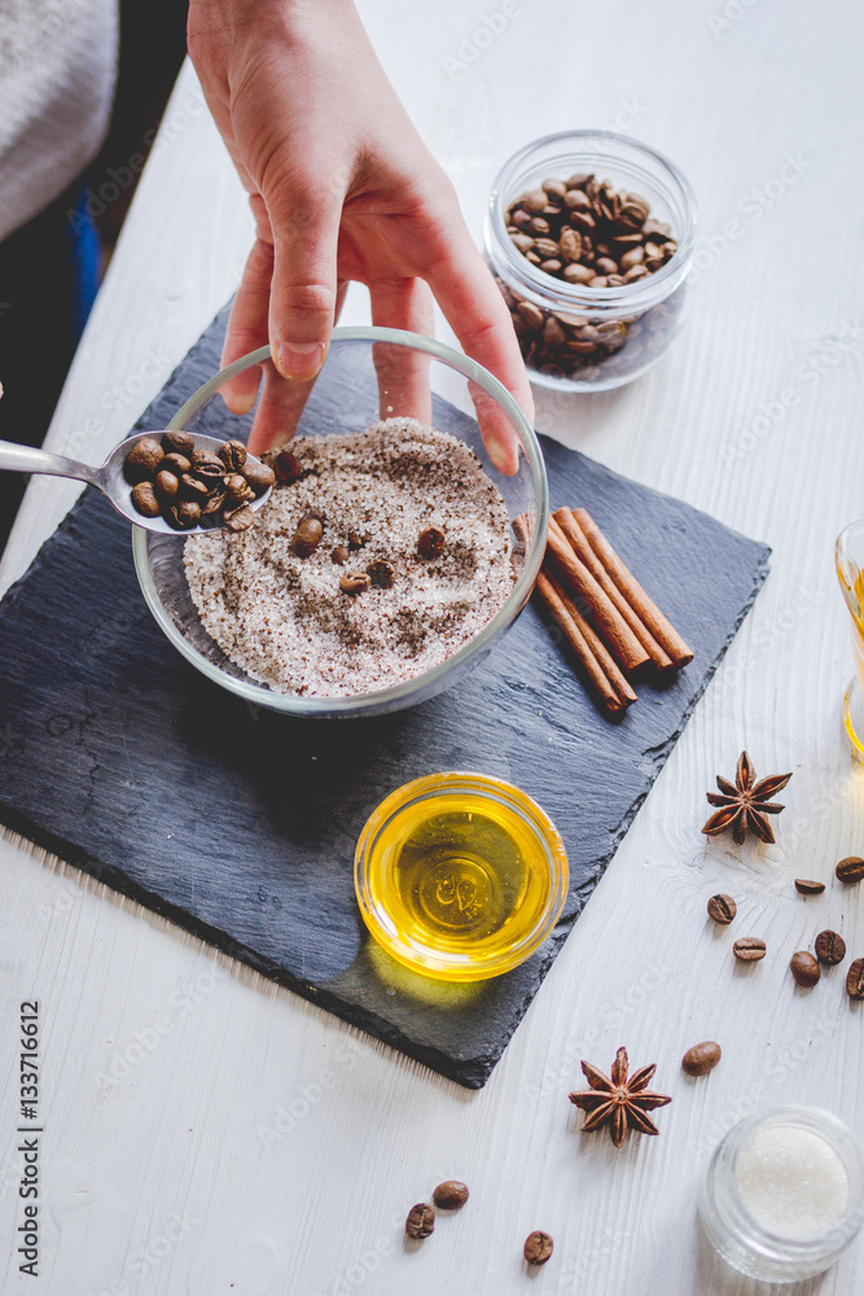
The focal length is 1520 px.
the glass jar of coffee beans at column 592, row 255_width - 7.6 cm
est. length of the cinnamon stick at column 610, row 587 - 7.1 cm
the glass bowl at column 346, row 408 span across - 14.5 cm
the star anise at column 618, row 1099 est. width - 3.2 cm
the small glass bowl of oil at column 460, row 876 breadth - 7.3 cm
